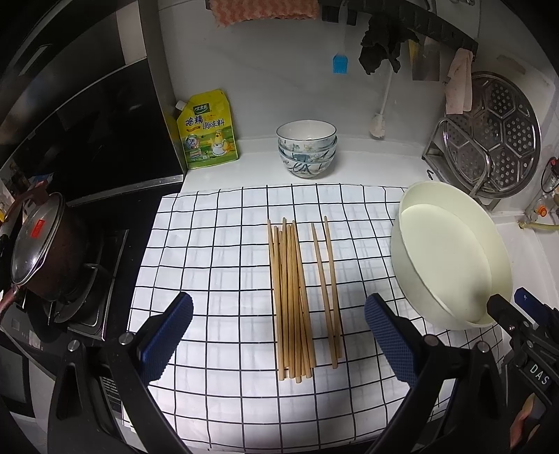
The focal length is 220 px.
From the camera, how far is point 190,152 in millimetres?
442

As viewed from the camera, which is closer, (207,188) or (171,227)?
(171,227)

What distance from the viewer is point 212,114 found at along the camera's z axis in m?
0.399

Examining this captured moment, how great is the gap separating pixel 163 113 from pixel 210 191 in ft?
0.624

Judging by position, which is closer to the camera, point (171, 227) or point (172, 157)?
point (171, 227)

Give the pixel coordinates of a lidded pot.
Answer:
(39, 244)

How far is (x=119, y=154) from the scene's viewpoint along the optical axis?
36.4 cm

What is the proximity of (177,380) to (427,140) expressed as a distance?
790 mm

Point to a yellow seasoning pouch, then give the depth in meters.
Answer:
[207, 131], 0.420 meters

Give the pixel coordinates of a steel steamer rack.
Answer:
(496, 135)

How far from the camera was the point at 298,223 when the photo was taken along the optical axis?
0.368 meters

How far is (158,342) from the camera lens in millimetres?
67

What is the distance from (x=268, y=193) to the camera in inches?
15.48

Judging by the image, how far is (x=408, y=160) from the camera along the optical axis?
1.641 ft

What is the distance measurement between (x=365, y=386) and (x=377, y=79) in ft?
1.885

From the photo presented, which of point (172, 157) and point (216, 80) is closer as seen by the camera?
point (216, 80)

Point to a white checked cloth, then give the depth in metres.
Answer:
(216, 272), 0.316 metres

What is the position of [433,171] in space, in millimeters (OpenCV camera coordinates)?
(443, -180, 477)

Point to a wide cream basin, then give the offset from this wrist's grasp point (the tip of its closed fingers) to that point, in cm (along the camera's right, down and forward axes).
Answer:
(450, 258), offset (31.1, 0.9, 16.4)

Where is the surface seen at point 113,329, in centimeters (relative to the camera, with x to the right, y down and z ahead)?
(-27.8, 15.9, 25.2)

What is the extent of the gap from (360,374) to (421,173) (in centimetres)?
51.0

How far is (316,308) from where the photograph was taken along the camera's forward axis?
0.284 metres
